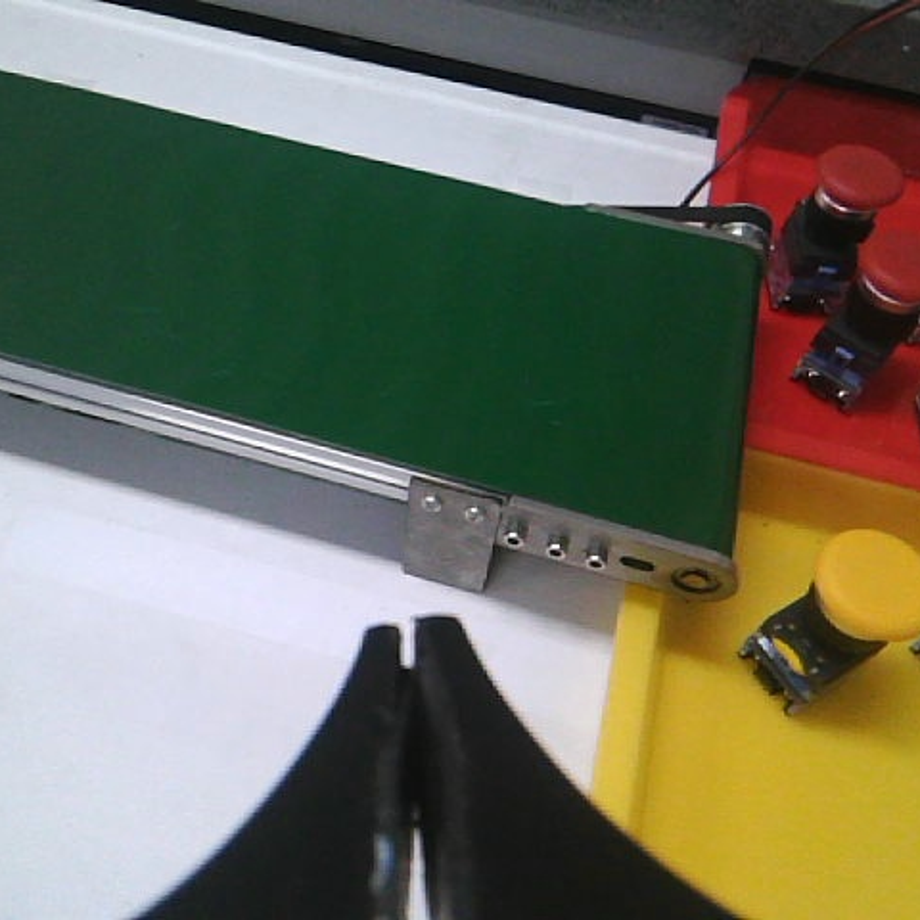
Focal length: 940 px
(1) If the yellow button @ (x=876, y=589) swapped spots with whatever lies at the centre of the frame, would the yellow button @ (x=876, y=589) head left or right?
Options: left | right
Solution: left
(2) To move the red button @ (x=859, y=177) toward the middle of the image, do I slide it right or left?
Options: left | right
Solution: left
(3) A person stands in front of the camera, facing it. Which of their hands, right or left, is nearer to the yellow tray @ (x=873, y=804)?
Options: left | right
Solution: left
